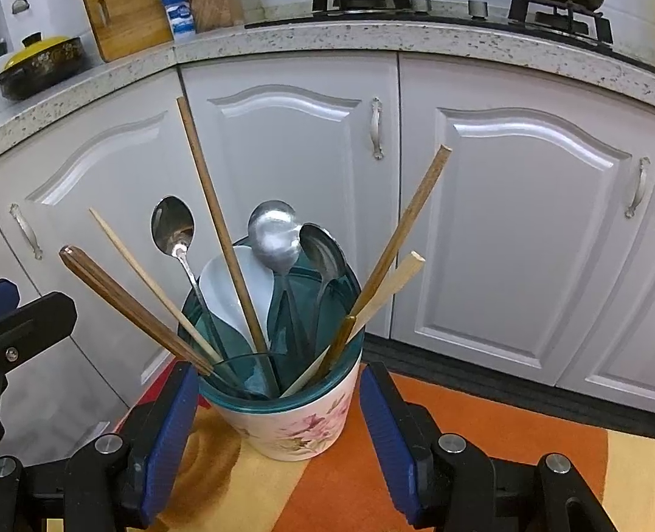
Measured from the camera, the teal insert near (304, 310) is 0.271 m away.
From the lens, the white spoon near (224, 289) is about 0.251 m away.
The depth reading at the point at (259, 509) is 0.240 m.
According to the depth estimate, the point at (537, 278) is 0.623 m from the camera.
